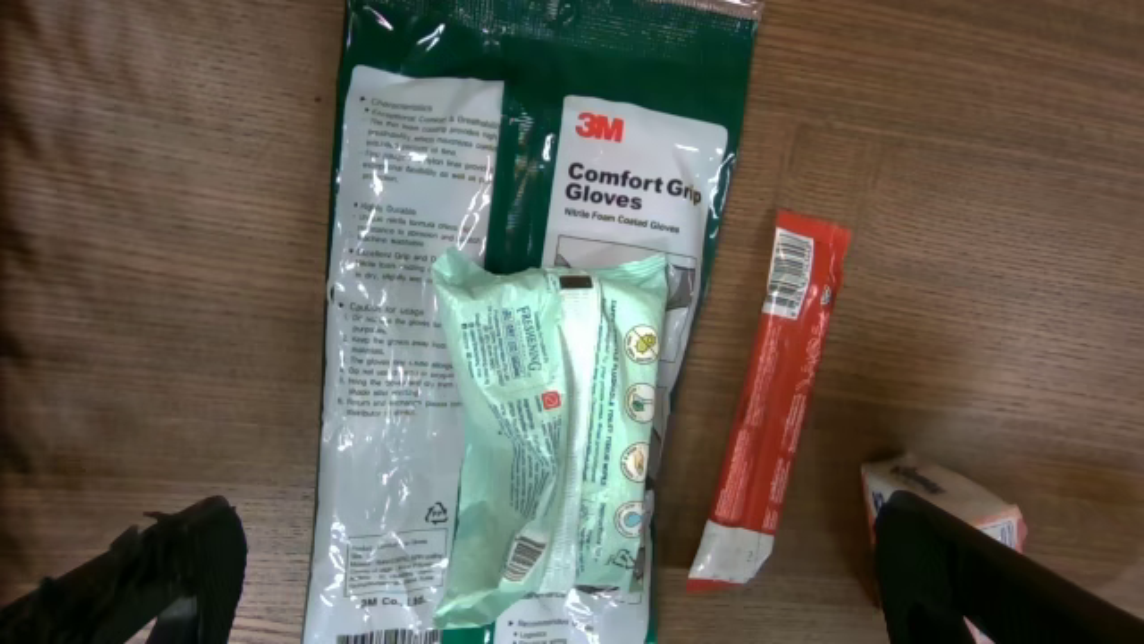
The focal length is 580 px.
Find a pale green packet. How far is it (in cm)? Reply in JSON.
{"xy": [549, 328], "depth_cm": 18.0}
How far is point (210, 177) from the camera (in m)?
0.199
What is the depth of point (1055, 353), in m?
0.248
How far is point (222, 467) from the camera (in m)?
0.212
